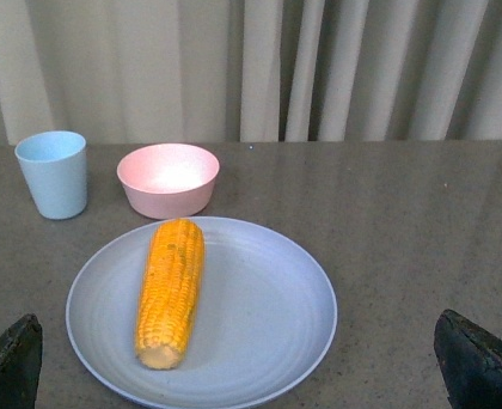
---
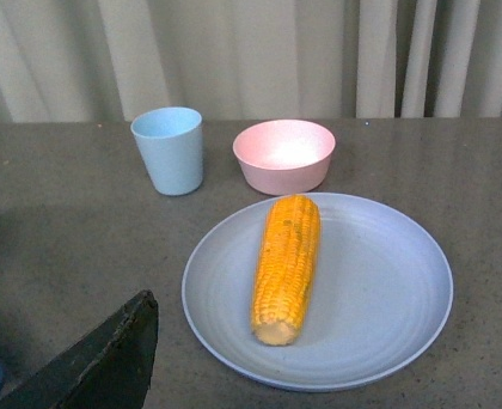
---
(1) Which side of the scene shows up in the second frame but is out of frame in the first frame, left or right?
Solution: left
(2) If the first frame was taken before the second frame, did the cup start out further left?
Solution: yes
